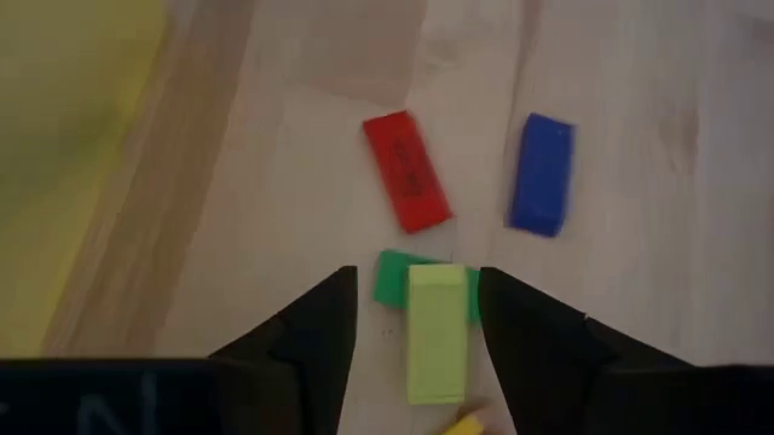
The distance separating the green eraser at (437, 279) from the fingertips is 3 centimeters.
